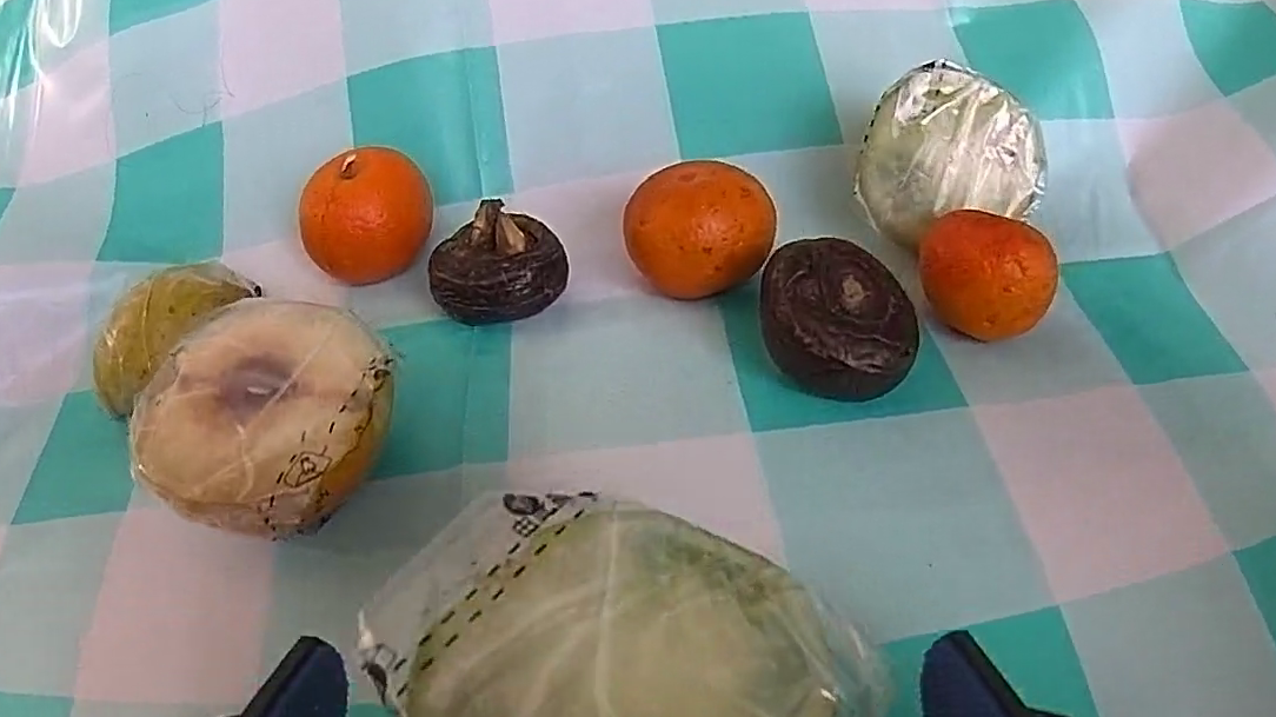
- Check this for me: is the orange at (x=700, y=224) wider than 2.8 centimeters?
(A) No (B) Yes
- B
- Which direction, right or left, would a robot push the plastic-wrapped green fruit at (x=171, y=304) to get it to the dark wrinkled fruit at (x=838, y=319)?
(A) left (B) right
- B
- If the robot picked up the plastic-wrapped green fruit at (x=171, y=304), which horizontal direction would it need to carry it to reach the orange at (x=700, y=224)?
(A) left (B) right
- B
